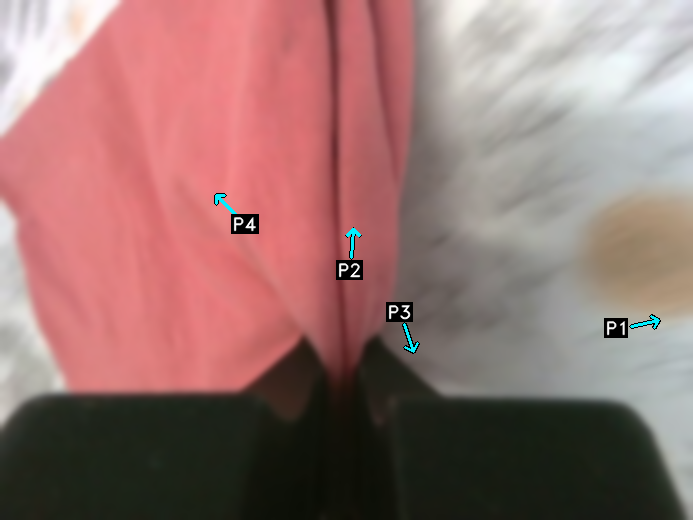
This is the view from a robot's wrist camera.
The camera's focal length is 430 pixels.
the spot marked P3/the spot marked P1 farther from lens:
The spot marked P3
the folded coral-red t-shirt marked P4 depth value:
17 centimeters
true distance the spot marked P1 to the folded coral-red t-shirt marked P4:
16 centimeters
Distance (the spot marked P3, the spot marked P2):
8 centimeters
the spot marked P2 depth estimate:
11 centimeters
